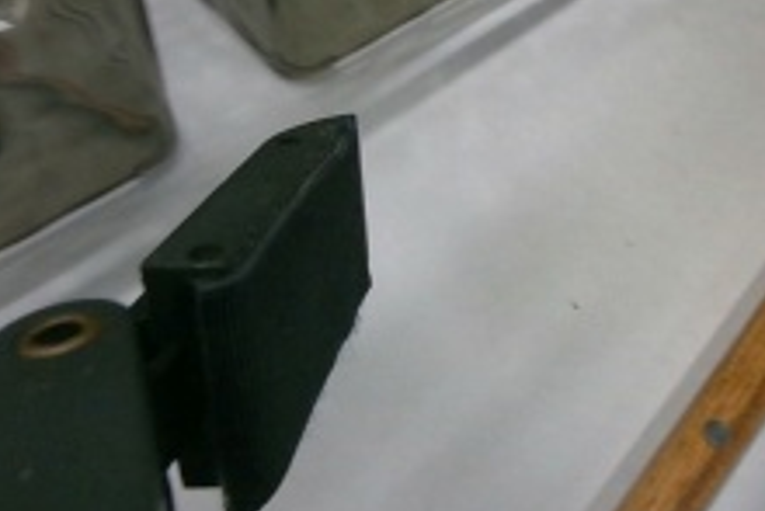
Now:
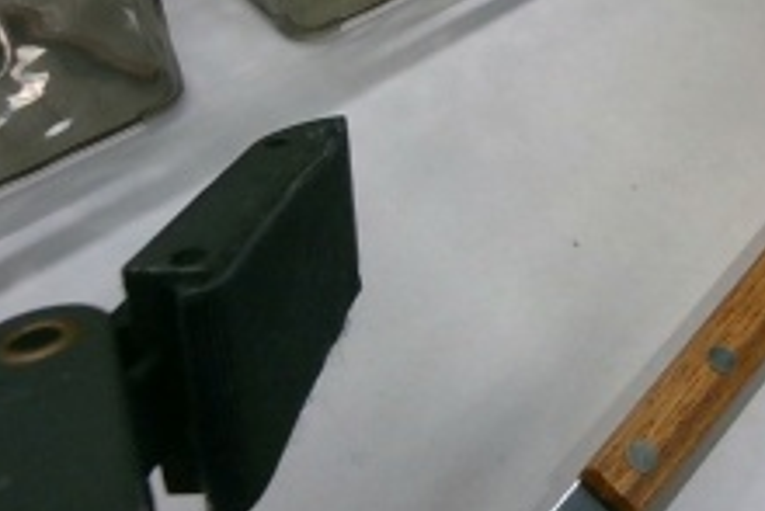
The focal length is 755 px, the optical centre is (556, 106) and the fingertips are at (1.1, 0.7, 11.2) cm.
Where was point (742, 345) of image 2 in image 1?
[736, 417]
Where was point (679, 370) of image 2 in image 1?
[673, 444]
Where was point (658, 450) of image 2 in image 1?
out of view
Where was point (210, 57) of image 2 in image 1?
[202, 98]
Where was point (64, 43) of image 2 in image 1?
[64, 114]
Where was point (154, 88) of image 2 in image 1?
[148, 140]
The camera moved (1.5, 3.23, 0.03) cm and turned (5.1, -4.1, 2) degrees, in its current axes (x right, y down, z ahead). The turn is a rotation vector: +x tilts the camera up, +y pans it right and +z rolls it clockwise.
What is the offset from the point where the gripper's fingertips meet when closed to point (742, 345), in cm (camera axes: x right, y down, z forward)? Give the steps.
Same point in image 1: (736, 417)
Lens distortion: small
Corrected for the turn = (736, 417) rotated by (-5.1, 4.1, -2) degrees = (816, 498)
Parallax in y = 498 − 345 = 153 px
Pixels from centre = 498 − 106 = 392 px
Depth = (focal length × move down − pixels from centre × move ahead) ÷ parallax = (755 × 3.23 − 392 × 0.03) ÷ 153 = (2438.65 − 11.76) ÷ 153 = 2426.89 ÷ 153 = 15.9 cm
Right of the camera = (x − centre x) × depth ÷ focal length = (742 − 556) × 15.9 ÷ 755 = 3.9 cm
Down from the camera = (y − centre y) × depth ÷ focal length = (345 − 106) × 15.9 ÷ 755 = 5.0 cm
From the fingertips = (right, down, depth) − fingertips = (3.9, 5.0, 15.9) − (1.1, 0.7, 11.2) = (2.8, 4.3, 4.7) cm
Between the fingers? no
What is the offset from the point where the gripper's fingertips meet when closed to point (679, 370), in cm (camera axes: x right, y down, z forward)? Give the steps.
Same point in image 1: (673, 444)
Lens distortion: small
Corrected for the turn = (673, 444) rotated by (-5.1, 4.1, -2) degrees = (750, 528)
Parallax in y = 528 − 370 = 158 px
Pixels from centre = 528 − 106 = 422 px
Depth = (focal length × move down − pixels from centre × move ahead) ÷ parallax = (755 × 3.23 − 422 × 0.03) ÷ 158 = (2438.65 − 12.66) ÷ 158 = 2425.99 ÷ 158 = 15.4 cm
Right of the camera = (x − centre x) × depth ÷ focal length = (679 − 556) × 15.4 ÷ 755 = 2.5 cm
Down from the camera = (y − centre y) × depth ÷ focal length = (370 − 106) × 15.4 ÷ 755 = 5.4 cm
From the fingertips = (right, down, depth) − fingertips = (2.5, 5.4, 15.4) − (1.1, 0.7, 11.2) = (1.4, 4.7, 4.2) cm
Between the fingers? no
